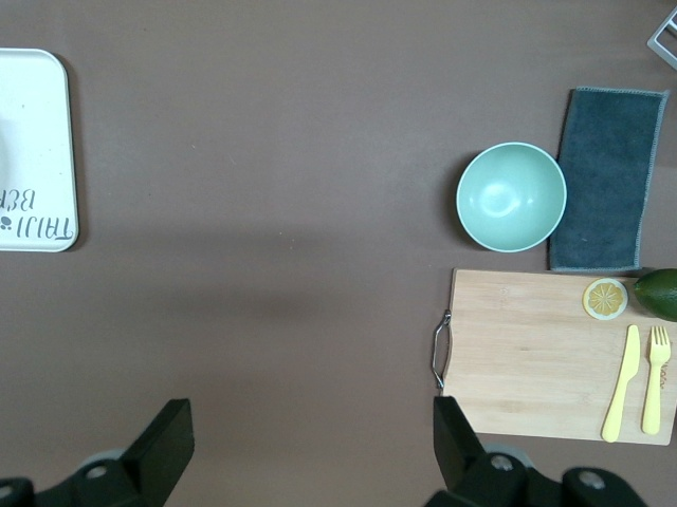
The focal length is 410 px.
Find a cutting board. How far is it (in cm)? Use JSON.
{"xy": [534, 364], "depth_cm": 56.5}
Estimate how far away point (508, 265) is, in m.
0.56
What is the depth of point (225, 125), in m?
0.54
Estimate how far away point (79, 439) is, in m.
0.61
